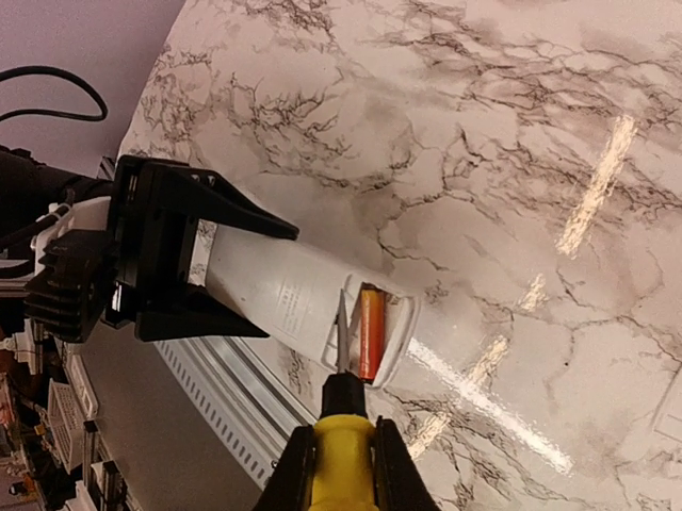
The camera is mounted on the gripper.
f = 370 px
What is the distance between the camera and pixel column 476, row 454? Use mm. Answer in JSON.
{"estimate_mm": 212}
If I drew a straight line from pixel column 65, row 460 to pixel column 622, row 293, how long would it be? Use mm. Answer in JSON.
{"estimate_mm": 1574}
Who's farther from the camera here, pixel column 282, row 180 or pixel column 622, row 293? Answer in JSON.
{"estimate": "pixel column 282, row 180"}
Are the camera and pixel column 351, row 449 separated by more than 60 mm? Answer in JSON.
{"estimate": true}
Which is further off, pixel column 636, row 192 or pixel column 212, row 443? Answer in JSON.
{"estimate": "pixel column 212, row 443"}
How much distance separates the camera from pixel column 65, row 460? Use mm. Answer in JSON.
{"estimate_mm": 950}
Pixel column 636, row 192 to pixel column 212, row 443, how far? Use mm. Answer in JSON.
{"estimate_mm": 456}
